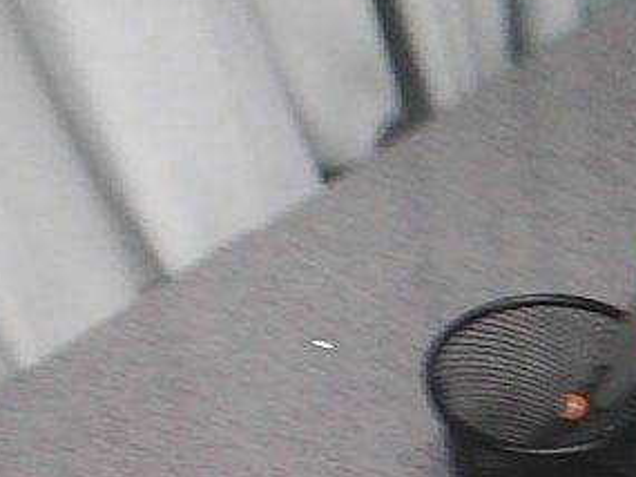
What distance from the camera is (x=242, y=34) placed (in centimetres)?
63.6

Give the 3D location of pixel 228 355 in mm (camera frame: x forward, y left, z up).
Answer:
(620, 50, -66)

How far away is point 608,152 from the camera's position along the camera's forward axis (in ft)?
2.348

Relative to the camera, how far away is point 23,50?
22.52 inches

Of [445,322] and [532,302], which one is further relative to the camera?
[445,322]

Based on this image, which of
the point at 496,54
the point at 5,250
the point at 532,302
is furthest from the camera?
the point at 496,54

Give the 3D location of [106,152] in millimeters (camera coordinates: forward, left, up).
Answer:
(631, 122, 50)

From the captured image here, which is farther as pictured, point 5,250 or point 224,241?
point 224,241

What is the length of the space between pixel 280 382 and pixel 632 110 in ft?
1.016

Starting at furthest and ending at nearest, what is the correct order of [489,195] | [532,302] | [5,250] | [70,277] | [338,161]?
[338,161], [489,195], [70,277], [5,250], [532,302]

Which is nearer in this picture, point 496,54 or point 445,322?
point 445,322

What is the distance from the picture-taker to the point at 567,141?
2.407 ft

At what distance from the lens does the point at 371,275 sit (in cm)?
65.8

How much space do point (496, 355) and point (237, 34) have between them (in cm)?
26.3

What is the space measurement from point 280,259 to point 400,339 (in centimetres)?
11.0

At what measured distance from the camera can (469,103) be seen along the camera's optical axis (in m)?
0.790

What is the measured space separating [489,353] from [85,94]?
27.4cm

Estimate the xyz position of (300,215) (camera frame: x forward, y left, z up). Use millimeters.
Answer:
(719, 12, 15)

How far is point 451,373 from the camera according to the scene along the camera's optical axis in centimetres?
45.7

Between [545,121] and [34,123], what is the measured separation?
34.5cm

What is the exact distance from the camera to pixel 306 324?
63.2 centimetres

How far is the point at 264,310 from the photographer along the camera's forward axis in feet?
2.124

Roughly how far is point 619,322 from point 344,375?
179mm
